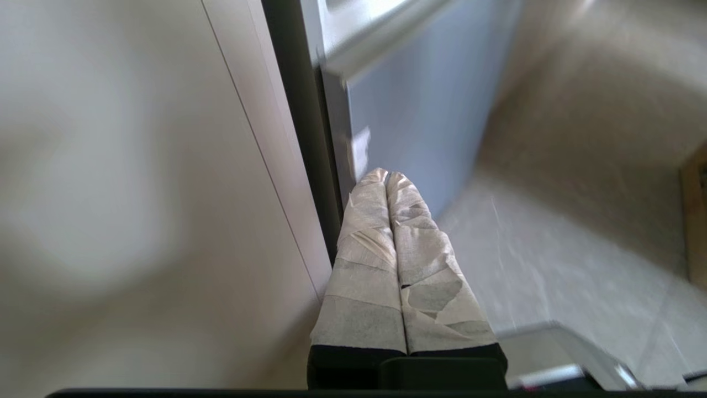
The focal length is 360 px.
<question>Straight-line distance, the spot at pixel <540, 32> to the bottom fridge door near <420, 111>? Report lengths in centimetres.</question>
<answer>112.7 centimetres</answer>
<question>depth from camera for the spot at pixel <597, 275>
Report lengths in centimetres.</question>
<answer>112.3 centimetres</answer>
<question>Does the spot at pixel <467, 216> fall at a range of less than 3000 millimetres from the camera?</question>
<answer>Yes</answer>
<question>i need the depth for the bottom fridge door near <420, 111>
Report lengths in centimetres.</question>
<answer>65.5 centimetres</answer>
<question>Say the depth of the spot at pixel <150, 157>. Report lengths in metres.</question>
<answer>0.381 metres</answer>
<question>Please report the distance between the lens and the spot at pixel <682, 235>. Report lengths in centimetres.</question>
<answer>118.5 centimetres</answer>
